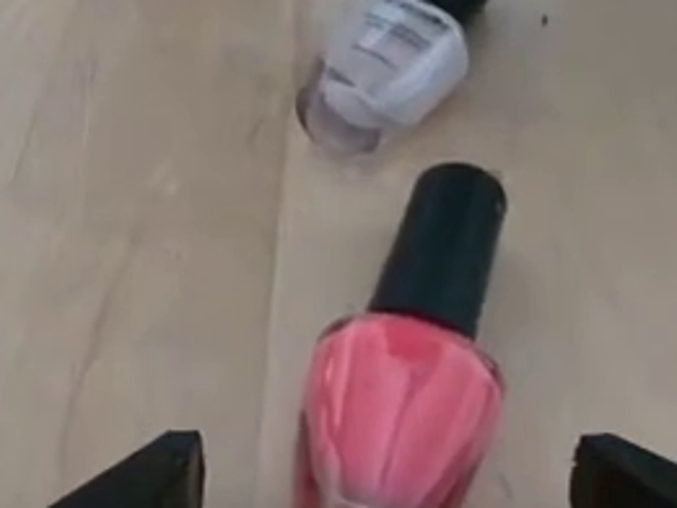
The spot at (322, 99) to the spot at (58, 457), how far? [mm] It's about 77 millimeters.
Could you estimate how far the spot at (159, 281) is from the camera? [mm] Depth: 132 millimeters.
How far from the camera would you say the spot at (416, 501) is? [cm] Around 9.4 centimeters.
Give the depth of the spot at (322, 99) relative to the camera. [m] 0.153 meters from the camera.
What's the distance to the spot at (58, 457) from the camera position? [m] Around 0.111 meters.
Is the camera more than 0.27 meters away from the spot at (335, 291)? No
